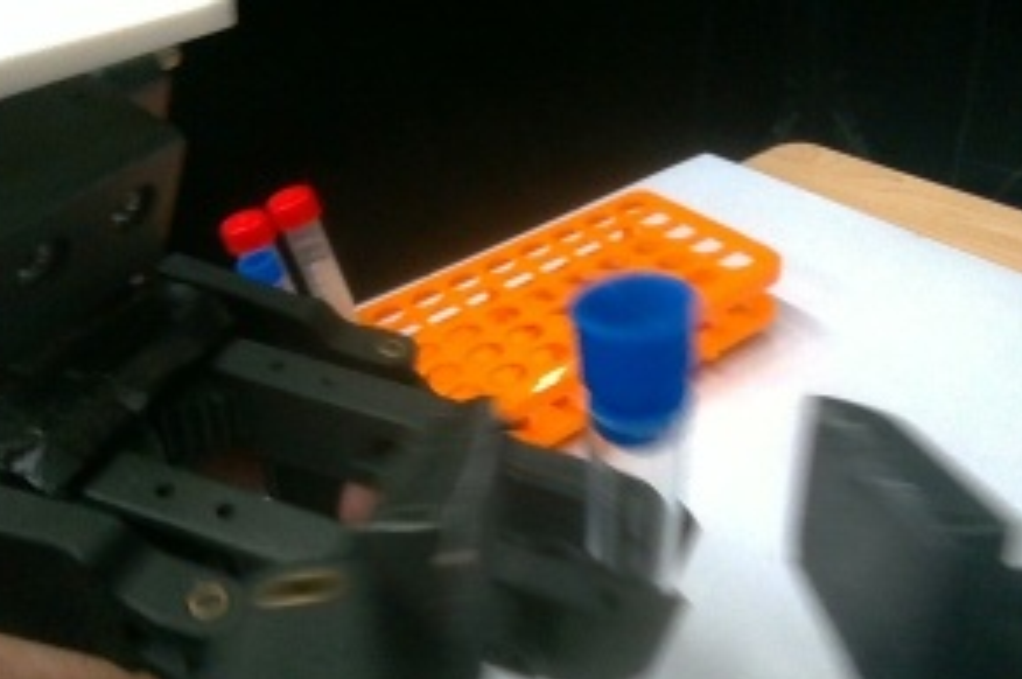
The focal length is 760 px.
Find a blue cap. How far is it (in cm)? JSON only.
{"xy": [635, 306], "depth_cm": 7.7}
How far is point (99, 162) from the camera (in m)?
0.10
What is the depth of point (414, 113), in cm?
102.4
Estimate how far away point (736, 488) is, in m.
0.33
